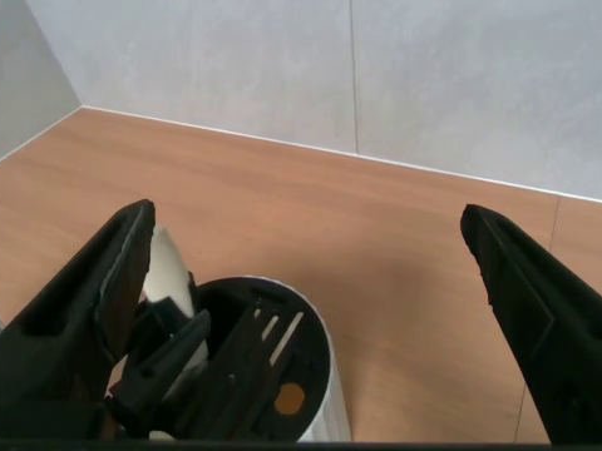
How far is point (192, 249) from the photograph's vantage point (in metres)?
0.640

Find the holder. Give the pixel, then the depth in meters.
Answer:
(289, 368), 0.277 meters

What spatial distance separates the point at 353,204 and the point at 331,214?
39 mm

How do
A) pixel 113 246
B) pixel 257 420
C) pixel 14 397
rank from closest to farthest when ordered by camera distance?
pixel 14 397 → pixel 113 246 → pixel 257 420

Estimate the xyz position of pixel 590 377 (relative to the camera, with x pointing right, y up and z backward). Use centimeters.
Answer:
(5.1, -2.7, -7.5)

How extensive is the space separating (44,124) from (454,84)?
96.1cm

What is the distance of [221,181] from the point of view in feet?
2.518

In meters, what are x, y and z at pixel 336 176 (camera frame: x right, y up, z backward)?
(0.062, 0.087, -0.727)

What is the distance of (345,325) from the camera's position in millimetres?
511

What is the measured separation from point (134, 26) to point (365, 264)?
637 millimetres

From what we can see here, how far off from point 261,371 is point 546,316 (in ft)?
0.682

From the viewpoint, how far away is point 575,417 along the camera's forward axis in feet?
0.262

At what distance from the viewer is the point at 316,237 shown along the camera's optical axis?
24.62 inches

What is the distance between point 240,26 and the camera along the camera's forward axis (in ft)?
2.167

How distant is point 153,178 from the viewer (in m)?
0.808

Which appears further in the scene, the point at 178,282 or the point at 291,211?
the point at 291,211

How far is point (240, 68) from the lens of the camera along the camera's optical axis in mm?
718

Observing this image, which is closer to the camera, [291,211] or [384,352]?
[384,352]
